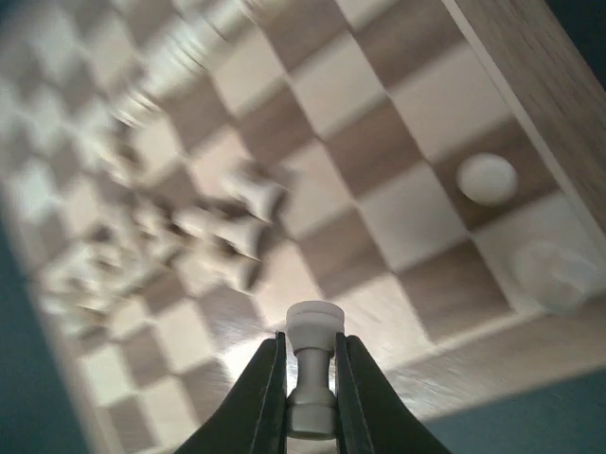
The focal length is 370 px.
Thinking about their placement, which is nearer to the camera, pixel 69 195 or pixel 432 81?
pixel 432 81

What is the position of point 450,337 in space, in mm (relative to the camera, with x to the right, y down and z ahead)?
(55, 40, 134)

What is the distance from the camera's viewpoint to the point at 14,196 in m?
0.23

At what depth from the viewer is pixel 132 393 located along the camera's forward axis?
198mm

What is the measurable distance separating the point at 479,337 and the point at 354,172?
0.245 ft

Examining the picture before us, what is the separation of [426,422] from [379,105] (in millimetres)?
121

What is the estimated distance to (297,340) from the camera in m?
0.09

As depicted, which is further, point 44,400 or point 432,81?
point 44,400

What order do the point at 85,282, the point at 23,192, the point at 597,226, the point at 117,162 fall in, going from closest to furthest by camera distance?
the point at 597,226
the point at 117,162
the point at 85,282
the point at 23,192

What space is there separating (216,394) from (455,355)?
0.364 ft

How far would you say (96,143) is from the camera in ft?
0.59

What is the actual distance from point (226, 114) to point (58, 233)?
13.0 centimetres

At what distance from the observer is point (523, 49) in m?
0.12

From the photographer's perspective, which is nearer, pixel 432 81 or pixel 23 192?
pixel 432 81

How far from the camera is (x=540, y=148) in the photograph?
0.391 ft

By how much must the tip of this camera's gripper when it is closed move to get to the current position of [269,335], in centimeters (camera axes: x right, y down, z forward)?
(-1.6, 1.4, 6.7)

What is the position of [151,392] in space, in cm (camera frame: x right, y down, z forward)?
(-7.8, 8.7, 19.3)

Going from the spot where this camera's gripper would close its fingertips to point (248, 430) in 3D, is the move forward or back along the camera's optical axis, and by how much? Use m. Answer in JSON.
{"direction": "back", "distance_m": 0.042}

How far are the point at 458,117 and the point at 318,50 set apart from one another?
6.0 centimetres

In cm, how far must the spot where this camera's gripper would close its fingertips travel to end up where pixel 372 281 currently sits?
5.6

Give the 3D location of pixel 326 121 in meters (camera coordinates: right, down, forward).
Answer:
(0.011, -0.042, 0.147)

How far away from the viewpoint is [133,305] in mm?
193

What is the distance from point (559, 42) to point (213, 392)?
0.20 m

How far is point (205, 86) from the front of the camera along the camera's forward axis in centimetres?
16.8

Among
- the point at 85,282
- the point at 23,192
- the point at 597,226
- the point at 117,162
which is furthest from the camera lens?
the point at 23,192

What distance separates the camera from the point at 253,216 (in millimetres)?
162

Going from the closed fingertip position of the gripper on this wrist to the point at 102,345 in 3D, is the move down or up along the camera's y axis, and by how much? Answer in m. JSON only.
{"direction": "down", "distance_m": 0.032}
